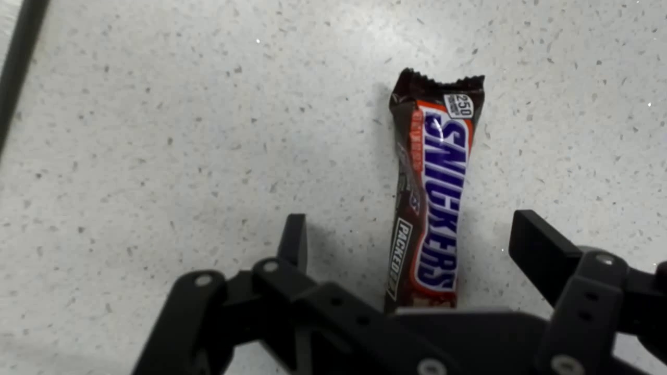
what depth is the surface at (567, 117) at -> Estimated at 7.2 in.
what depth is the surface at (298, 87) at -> Estimated at 6.5 in.
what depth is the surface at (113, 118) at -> Estimated at 6.2 in.
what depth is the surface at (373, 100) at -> Estimated at 6.7 in.
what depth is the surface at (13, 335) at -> Estimated at 6.6 in.
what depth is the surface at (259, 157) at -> Estimated at 6.6 in.
